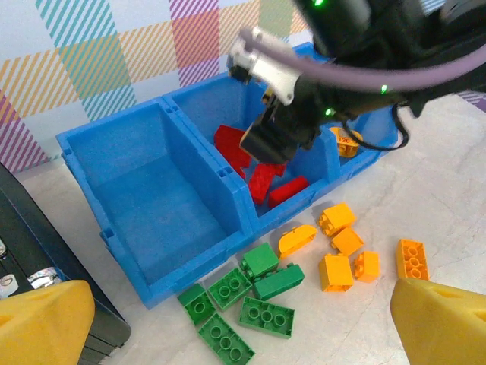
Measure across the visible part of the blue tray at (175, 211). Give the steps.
True span: about 24.5 cm
Edge pixels: (173, 93), (265, 232)
Span in the image = sqrt((265 - 173)^2 + (232 - 93)^2) = 167 px
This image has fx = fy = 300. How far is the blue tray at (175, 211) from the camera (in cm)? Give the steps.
Distance = focal length * true span / span in the image = 300 * 24.5 / 167 = 44.0 cm
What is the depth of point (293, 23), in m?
0.623
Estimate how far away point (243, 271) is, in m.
0.401
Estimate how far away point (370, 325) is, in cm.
37.5
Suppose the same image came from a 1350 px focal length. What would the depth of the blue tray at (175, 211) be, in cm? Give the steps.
Distance = focal length * true span / span in the image = 1350 * 24.5 / 167 = 198.1 cm
